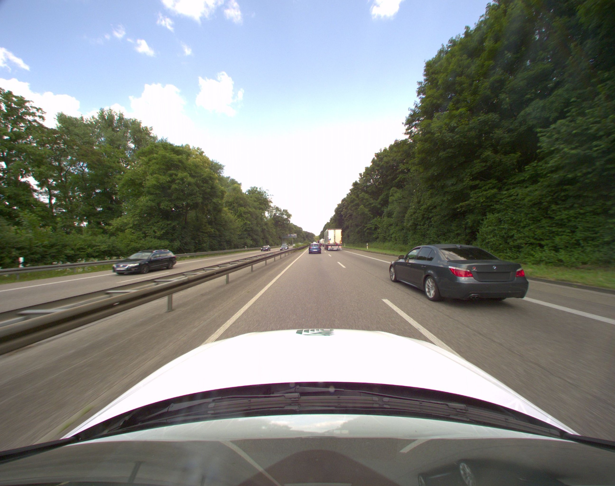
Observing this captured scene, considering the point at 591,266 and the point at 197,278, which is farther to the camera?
the point at 591,266

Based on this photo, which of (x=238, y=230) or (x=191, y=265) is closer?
(x=191, y=265)

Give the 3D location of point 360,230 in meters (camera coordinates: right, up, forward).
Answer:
(11.82, 2.69, 56.08)

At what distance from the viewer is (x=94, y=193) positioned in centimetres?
4819

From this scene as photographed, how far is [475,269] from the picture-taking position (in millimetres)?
4545

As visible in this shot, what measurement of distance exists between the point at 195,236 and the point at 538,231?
39.6 meters

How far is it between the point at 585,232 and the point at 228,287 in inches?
587

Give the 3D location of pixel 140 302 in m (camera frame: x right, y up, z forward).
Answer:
(-3.34, -1.17, 4.48)

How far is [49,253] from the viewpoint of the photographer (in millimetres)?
16105

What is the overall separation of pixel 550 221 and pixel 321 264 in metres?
12.4

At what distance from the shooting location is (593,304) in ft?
17.6

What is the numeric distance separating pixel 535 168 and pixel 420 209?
11627mm

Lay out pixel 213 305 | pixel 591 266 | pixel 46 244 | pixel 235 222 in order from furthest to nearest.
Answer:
pixel 235 222 > pixel 46 244 > pixel 591 266 > pixel 213 305

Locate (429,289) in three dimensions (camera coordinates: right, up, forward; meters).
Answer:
(3.06, -1.23, 5.97)

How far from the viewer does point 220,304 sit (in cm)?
592

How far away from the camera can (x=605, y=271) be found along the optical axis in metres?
8.17

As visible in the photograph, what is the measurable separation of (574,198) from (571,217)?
0.87 m

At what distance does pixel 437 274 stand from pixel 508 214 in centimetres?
1187

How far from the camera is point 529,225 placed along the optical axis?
12.3 meters

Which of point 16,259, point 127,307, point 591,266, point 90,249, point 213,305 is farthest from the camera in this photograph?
point 90,249

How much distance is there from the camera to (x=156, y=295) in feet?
16.3

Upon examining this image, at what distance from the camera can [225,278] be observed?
12.1 m

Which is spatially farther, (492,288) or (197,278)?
(197,278)
